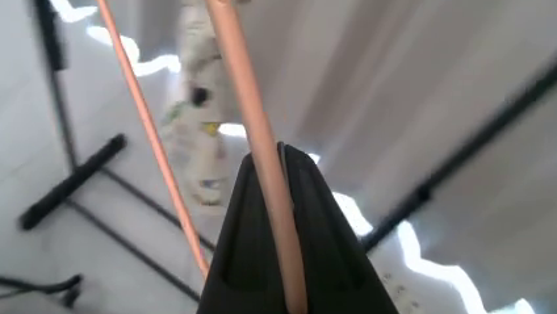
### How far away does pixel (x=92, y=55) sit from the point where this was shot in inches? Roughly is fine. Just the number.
57

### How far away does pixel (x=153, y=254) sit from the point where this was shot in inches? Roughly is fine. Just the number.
46

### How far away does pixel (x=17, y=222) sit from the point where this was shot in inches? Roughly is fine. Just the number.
44

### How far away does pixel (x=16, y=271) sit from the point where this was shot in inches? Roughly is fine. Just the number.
41

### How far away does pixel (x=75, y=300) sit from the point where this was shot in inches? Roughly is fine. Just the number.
41

